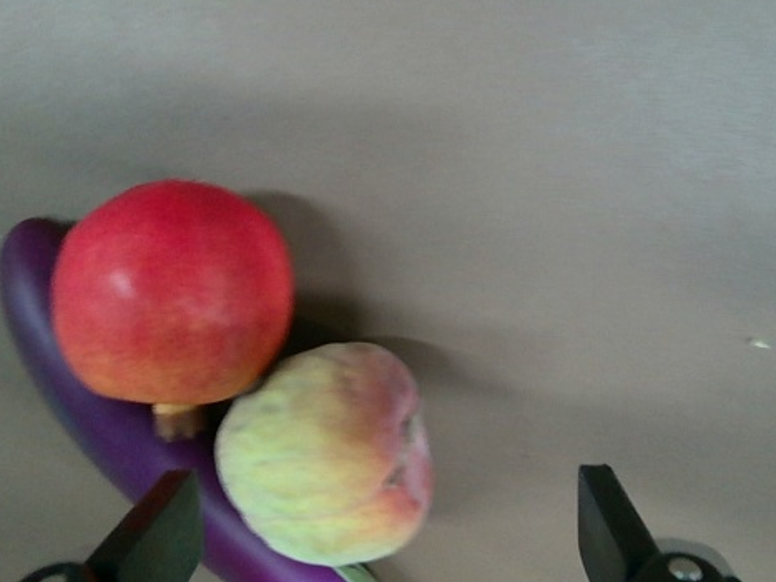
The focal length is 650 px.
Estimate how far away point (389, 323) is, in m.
0.251
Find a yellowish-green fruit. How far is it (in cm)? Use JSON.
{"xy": [326, 451], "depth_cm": 19.7}
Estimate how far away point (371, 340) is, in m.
0.254
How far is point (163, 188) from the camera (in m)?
0.202
